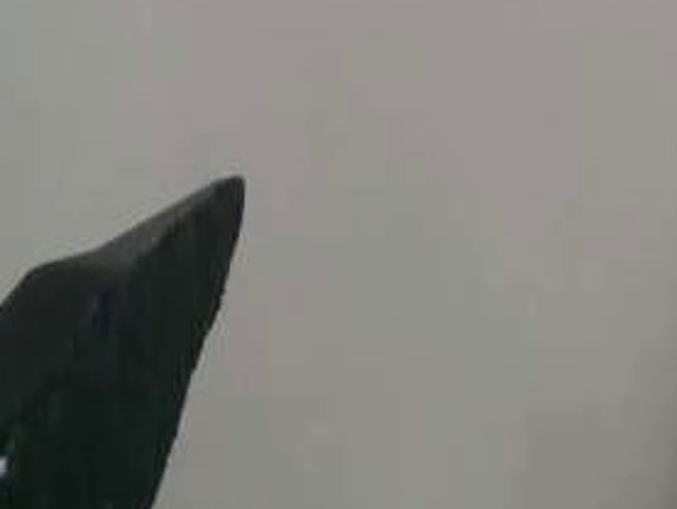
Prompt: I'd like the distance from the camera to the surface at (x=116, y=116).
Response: about 47.2 cm

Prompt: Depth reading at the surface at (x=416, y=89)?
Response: about 44.3 cm

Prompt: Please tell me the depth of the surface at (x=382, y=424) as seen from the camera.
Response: about 47.1 cm

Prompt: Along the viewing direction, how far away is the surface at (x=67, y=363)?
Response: about 9.1 cm

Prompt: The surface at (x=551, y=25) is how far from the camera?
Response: about 42.6 cm

